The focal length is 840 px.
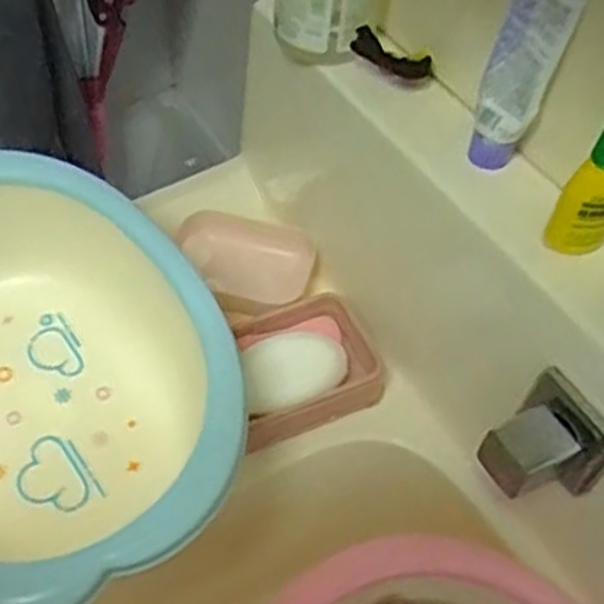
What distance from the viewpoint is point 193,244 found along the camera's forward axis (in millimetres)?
693

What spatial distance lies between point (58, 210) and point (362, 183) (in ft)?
0.809

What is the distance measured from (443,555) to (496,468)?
0.103 m

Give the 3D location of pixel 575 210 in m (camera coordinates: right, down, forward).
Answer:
(0.141, -0.046, 0.458)

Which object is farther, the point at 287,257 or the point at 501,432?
the point at 287,257

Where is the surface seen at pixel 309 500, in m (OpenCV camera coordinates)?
(0.005, 0.144, 0.602)

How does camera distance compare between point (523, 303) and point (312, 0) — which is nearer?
point (312, 0)

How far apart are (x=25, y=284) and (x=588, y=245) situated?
0.386 meters

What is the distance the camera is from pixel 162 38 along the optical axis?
41.30 inches

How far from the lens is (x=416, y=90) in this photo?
0.583 meters

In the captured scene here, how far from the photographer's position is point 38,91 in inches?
31.68

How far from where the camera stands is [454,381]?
25.76 inches

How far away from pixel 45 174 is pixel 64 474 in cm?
20.9

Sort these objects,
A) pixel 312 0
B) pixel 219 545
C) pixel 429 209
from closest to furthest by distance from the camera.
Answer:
pixel 312 0 < pixel 219 545 < pixel 429 209

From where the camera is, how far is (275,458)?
59.0 centimetres

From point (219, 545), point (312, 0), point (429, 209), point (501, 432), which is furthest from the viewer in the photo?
point (429, 209)

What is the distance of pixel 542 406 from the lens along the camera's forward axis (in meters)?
0.477

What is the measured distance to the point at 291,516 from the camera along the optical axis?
1.982 feet

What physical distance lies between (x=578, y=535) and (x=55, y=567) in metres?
0.342

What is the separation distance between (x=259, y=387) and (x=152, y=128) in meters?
0.540

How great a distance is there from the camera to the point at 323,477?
598mm

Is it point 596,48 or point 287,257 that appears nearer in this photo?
point 596,48

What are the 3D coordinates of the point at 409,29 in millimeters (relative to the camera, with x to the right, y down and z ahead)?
(70, -182, 590)
